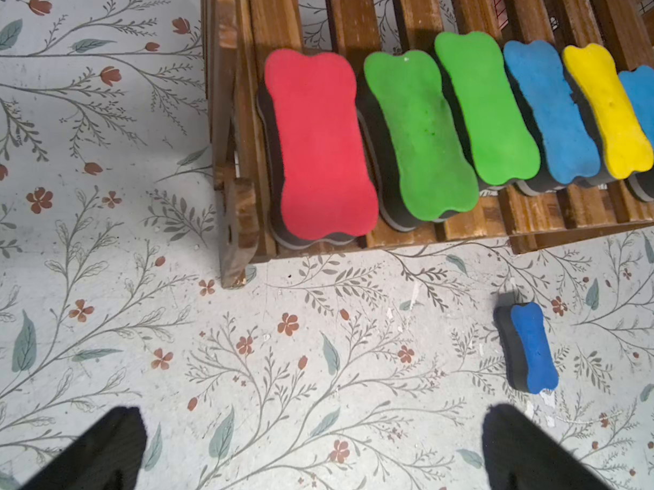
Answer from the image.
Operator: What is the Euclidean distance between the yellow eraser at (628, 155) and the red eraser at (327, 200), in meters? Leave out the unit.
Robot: 0.164
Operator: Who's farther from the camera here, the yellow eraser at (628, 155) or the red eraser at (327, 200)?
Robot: yellow eraser
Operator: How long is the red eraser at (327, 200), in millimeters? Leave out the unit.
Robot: 67
